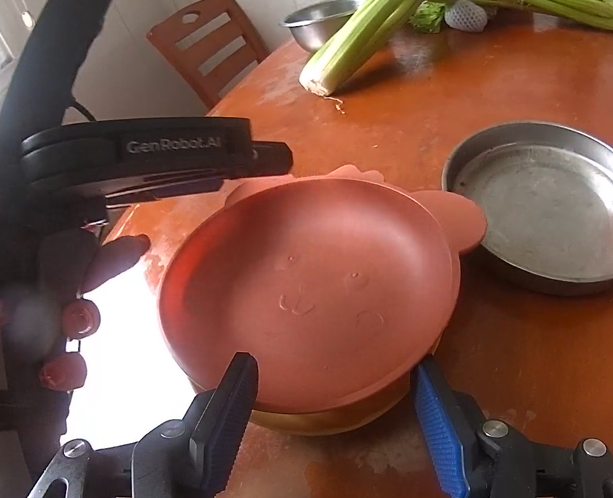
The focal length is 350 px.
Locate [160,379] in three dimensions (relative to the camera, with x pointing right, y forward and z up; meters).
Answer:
(-0.093, 0.194, -0.079)

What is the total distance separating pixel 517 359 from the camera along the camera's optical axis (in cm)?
13.4

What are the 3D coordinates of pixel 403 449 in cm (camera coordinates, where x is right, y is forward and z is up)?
(4.0, 12.8, -8.6)

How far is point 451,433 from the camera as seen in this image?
0.070m

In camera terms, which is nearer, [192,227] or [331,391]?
[331,391]

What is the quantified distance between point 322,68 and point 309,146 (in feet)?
0.335

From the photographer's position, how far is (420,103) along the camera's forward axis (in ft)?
0.964

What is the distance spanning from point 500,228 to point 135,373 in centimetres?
24.7

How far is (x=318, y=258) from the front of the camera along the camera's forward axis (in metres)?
0.163

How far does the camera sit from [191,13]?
0.924 m

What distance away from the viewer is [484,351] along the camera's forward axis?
0.468ft

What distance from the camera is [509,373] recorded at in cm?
13.1

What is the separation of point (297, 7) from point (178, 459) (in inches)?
51.01

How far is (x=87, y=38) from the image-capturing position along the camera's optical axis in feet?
0.309

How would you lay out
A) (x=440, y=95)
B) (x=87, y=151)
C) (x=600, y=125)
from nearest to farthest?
(x=87, y=151)
(x=600, y=125)
(x=440, y=95)

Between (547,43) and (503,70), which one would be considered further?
(547,43)

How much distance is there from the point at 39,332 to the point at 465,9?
0.558 metres

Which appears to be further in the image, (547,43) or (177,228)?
(547,43)

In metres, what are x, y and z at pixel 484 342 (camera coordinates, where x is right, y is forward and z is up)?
(0.084, 0.145, -0.043)

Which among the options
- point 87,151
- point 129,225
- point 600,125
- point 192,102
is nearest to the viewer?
point 87,151

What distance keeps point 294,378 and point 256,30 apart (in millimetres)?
1337

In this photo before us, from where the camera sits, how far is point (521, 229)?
0.175 m

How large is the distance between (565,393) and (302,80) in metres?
0.361
